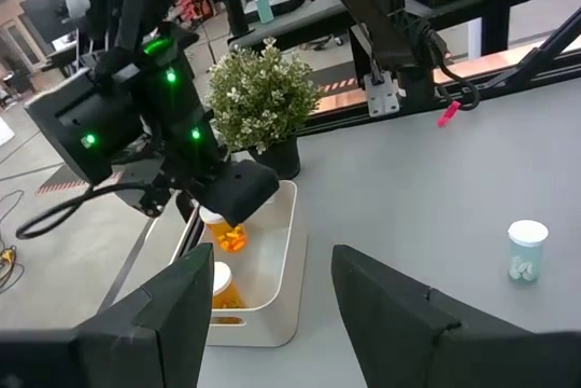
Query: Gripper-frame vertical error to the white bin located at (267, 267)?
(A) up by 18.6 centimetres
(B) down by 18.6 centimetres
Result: B
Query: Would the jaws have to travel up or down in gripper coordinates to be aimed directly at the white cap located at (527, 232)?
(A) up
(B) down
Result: B
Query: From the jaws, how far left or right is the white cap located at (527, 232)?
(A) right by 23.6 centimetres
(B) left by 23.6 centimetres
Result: A
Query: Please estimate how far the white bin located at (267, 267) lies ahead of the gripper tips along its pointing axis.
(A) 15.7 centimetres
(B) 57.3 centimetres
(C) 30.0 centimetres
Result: C
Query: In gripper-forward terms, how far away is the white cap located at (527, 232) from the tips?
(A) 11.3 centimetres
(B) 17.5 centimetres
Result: B
